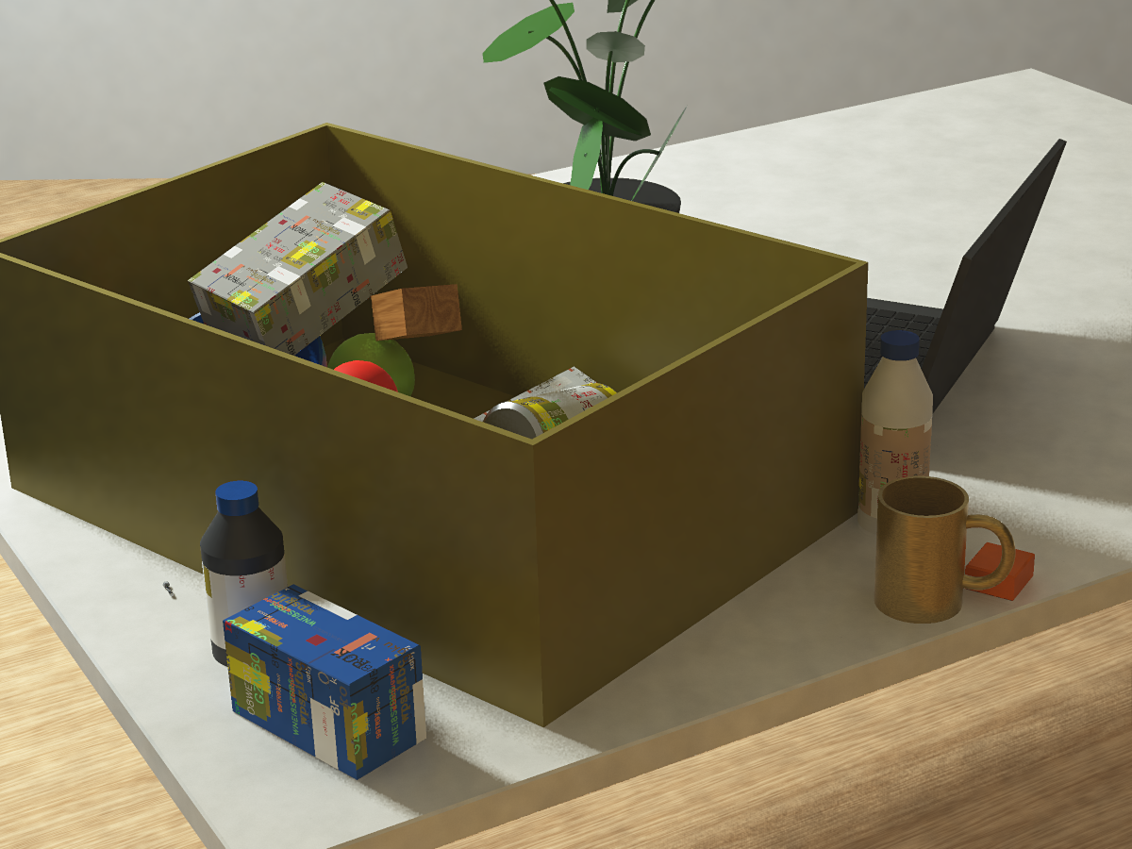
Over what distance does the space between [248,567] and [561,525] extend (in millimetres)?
244

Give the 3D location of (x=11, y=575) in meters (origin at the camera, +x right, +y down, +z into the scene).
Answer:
(-0.790, 0.216, 3.135)

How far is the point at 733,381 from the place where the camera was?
1.60 meters

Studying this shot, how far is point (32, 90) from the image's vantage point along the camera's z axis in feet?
15.05

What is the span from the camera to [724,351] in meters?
1.58

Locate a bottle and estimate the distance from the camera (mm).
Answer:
(239,558), 1572 mm

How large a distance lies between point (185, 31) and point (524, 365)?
273.6cm

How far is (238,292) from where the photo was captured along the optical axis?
1739 millimetres

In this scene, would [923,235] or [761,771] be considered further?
[761,771]

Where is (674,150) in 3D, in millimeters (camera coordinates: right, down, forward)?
(131, -329, 2639)

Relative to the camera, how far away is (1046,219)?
2.40 m

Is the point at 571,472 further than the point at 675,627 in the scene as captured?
No

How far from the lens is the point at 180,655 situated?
163.3 centimetres

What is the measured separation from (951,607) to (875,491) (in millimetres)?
142

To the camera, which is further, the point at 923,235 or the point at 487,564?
the point at 923,235

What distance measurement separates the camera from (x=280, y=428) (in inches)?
63.32

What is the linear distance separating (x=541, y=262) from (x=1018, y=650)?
1213 millimetres

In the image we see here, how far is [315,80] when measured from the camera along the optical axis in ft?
14.94
